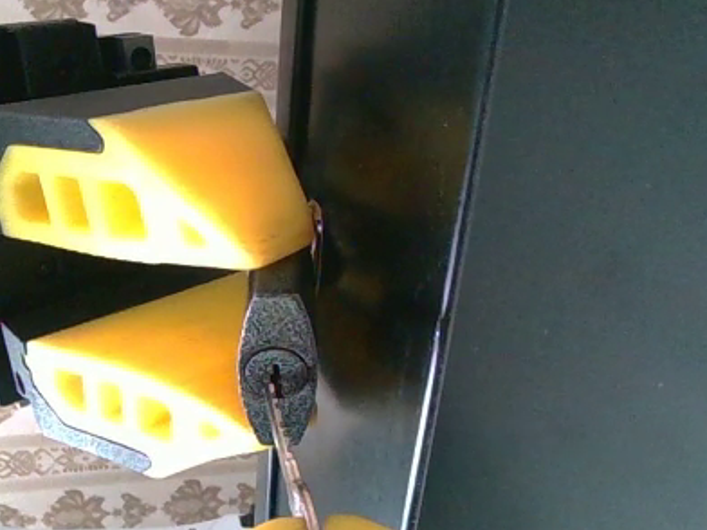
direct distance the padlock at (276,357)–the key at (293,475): 2 cm
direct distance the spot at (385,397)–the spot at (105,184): 6 cm
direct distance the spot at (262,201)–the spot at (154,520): 78 cm
